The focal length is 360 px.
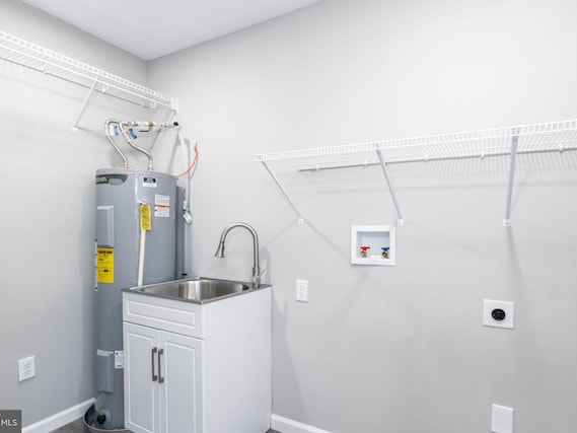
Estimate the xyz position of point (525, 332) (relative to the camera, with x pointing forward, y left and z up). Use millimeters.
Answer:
(1561, -1006, -491)

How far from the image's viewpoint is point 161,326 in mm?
1875

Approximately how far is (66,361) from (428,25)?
2788 millimetres

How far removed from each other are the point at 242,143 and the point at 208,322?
1.14 metres

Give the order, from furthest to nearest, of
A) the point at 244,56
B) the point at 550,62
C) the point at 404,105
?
the point at 244,56
the point at 404,105
the point at 550,62

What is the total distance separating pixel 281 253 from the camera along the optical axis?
216 centimetres

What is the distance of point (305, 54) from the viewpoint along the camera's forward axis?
209 cm

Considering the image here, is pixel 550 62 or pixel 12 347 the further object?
pixel 12 347

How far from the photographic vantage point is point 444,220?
1721 millimetres

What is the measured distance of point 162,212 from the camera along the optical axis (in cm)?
229

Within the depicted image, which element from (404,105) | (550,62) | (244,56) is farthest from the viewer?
(244,56)

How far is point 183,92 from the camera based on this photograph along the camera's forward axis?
257 centimetres

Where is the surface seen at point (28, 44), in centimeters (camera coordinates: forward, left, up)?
(168, 125, 83)

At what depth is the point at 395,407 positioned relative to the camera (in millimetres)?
1815

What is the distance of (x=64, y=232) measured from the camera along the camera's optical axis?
7.19 feet

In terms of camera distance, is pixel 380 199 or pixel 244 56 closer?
pixel 380 199

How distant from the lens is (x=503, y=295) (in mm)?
1601

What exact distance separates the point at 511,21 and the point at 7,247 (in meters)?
2.73

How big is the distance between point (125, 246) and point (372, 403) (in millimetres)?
1638

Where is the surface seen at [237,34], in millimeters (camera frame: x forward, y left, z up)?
(2339, 335, 1189)

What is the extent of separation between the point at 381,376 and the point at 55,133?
7.68 ft

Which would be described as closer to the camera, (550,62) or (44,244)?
(550,62)

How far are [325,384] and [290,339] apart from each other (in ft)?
1.01
